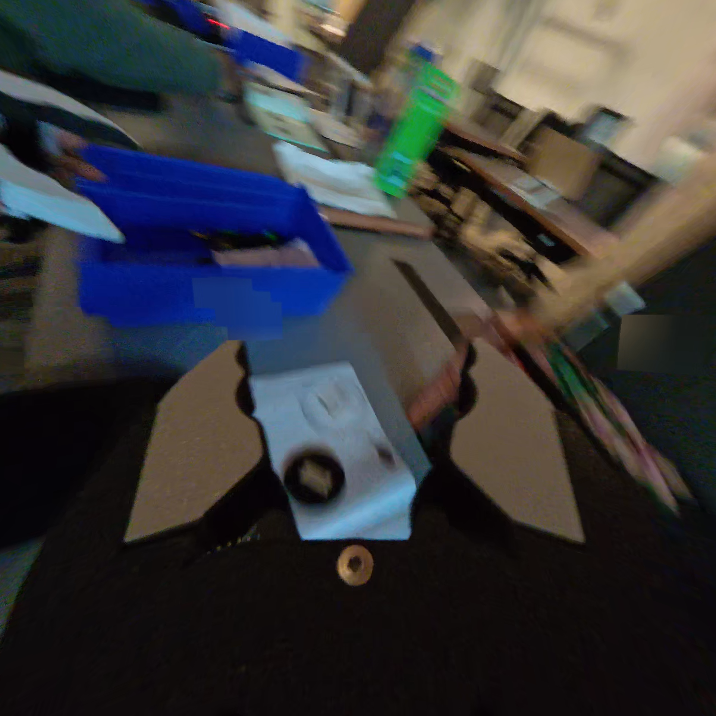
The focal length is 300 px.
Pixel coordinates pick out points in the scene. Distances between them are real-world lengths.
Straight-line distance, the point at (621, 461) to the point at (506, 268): 2.856 metres.
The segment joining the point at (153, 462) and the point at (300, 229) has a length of 0.505 metres.
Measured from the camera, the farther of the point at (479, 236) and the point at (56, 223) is the point at (479, 236).
